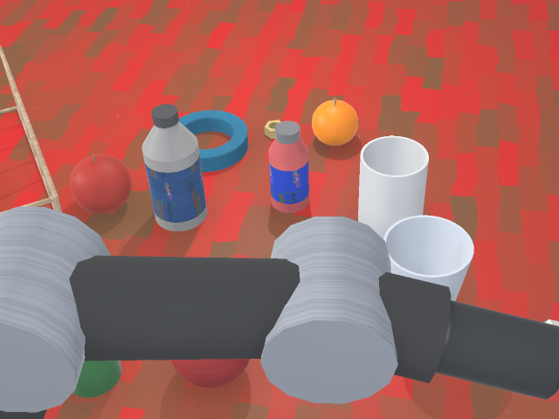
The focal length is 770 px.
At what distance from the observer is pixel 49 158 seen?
1082 mm

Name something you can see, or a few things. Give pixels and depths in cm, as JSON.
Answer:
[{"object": "bottle", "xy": [174, 172], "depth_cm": 89.5}, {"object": "mug", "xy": [391, 191], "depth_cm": 87.8}]

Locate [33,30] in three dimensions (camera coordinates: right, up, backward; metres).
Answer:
(-0.438, 0.318, -1.370)

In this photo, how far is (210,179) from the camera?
1.03 meters

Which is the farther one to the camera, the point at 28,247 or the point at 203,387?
the point at 203,387

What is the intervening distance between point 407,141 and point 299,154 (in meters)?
0.13

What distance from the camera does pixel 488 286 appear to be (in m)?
0.87

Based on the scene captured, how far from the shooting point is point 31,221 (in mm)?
445

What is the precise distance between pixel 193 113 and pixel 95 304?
0.71 metres

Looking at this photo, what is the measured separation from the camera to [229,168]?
1.05 m

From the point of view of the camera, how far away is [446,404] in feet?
2.47

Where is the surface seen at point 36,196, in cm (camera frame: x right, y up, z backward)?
(-32.3, 1.7, -101.9)

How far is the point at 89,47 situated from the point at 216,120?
352 millimetres

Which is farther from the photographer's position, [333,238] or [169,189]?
[169,189]

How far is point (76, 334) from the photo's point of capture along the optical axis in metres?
0.42

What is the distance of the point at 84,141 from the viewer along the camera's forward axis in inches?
43.64

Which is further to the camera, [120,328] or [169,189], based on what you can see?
[169,189]

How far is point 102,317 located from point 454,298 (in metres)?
0.46
